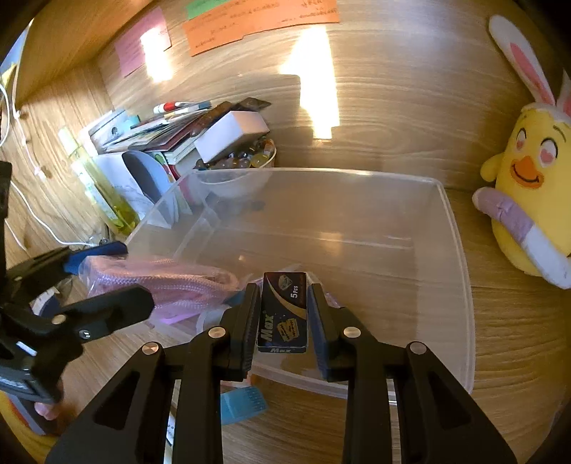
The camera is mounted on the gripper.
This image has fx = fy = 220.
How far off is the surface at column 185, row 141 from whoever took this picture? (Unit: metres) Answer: 0.241 m
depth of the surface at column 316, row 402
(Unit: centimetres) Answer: 11.8 cm
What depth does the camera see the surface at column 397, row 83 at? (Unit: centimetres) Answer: 17.5 cm
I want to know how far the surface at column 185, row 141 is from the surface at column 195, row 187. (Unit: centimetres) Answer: 6.8 cm
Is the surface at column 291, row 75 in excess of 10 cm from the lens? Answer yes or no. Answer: yes
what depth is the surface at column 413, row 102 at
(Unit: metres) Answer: 0.183 m
